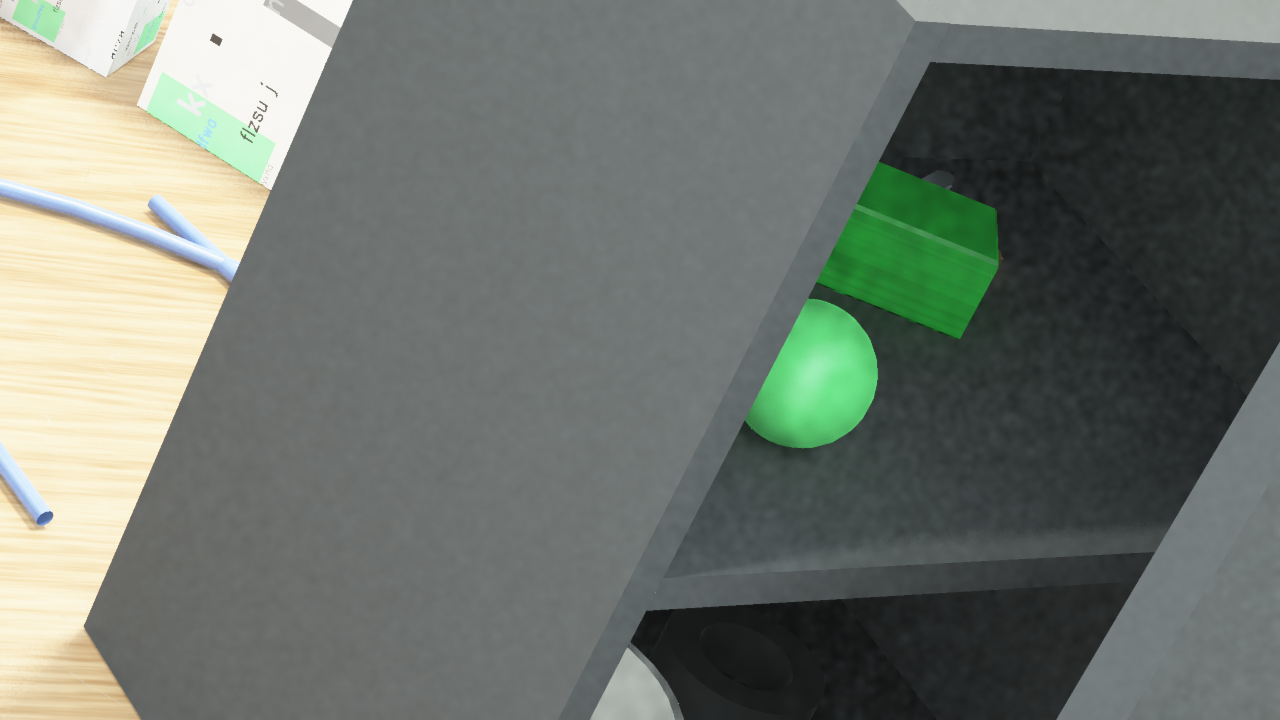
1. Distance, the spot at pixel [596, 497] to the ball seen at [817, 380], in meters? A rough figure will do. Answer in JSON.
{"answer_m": 0.08}
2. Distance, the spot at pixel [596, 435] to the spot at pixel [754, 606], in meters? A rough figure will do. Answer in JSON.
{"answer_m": 0.33}
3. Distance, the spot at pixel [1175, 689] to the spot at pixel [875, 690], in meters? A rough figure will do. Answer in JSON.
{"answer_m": 0.38}
